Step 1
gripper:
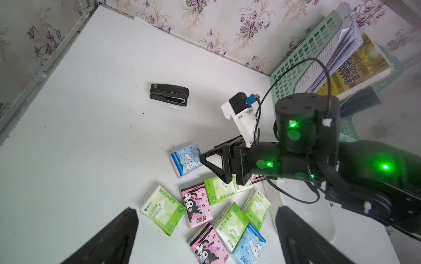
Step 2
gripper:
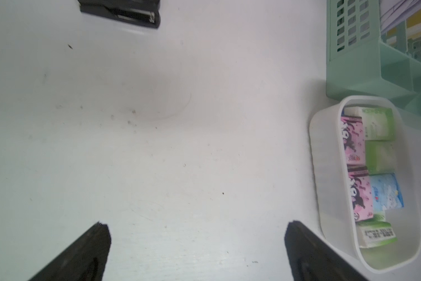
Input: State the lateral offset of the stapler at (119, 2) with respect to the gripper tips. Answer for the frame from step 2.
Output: 10.1 cm to the left
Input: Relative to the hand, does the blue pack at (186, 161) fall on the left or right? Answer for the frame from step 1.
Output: left
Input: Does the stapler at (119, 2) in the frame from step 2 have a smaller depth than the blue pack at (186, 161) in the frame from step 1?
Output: yes
